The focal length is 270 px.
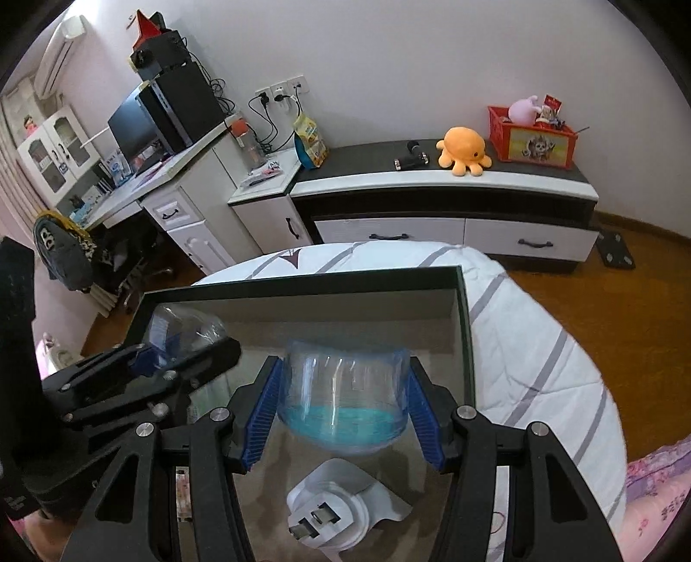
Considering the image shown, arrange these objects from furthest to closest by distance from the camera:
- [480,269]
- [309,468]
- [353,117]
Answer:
[353,117] > [480,269] > [309,468]

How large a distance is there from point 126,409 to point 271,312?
0.131m

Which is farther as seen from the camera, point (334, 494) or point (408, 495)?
point (408, 495)

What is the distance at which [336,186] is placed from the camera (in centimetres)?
88.5

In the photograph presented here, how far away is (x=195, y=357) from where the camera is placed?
115 millimetres

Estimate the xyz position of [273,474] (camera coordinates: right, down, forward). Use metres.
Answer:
(-0.045, 0.119, 0.146)

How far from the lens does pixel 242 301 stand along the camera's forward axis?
7.62 inches

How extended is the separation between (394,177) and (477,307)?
2.527 feet

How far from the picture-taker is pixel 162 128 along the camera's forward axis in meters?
0.743

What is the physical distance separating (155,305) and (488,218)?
37.33 inches

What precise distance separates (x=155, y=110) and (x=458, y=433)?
1.252m

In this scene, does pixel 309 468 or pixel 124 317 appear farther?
pixel 124 317

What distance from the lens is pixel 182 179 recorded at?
78.7 cm

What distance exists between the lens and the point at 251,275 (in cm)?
26.4

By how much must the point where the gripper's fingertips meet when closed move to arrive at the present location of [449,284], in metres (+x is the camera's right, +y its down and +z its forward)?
(0.062, -0.044, 0.017)

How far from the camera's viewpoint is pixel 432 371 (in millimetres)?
159

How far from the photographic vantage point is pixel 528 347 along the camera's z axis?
0.145 m

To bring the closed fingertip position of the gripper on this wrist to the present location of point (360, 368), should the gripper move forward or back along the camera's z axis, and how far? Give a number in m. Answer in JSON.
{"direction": "back", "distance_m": 0.043}

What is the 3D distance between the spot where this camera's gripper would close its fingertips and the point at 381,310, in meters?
0.057

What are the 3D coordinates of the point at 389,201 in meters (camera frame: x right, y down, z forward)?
(0.172, -0.334, 0.884)

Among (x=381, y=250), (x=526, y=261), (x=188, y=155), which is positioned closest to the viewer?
(x=381, y=250)

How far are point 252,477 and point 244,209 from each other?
107.9cm

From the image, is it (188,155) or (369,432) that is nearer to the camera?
(369,432)

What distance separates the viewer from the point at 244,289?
0.184 m

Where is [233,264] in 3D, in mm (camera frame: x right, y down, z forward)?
(-488, -146, 1139)

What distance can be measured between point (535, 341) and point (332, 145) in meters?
1.202

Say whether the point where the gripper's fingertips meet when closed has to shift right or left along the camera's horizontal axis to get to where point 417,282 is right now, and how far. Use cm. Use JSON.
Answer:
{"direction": "right", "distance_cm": 4.4}
